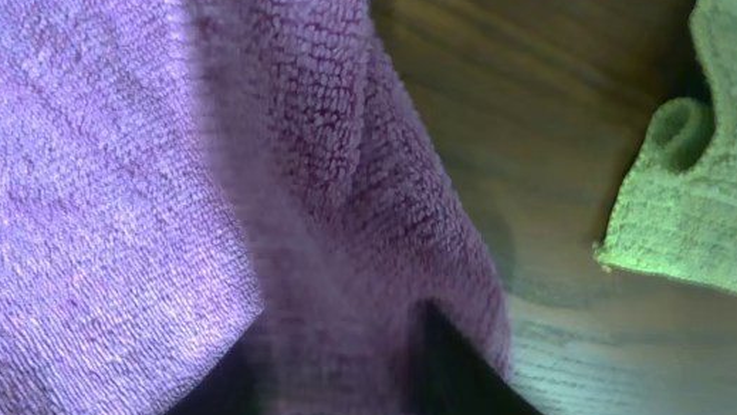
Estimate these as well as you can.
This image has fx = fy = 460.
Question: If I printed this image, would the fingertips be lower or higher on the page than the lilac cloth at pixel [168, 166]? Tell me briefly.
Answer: The fingertips are lower in the image.

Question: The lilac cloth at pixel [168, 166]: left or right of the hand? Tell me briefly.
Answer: Left, as far as I can tell.

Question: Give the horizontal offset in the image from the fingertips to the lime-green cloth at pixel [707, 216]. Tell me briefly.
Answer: Probably 123 mm to the right.

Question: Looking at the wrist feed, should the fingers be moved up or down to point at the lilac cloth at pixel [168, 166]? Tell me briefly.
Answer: Go up.

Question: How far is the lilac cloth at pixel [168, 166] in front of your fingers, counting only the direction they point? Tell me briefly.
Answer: Approximately 24 mm.

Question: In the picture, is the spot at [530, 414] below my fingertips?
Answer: Yes.

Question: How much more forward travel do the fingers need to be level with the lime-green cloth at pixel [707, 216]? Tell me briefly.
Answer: Approx. 63 mm.

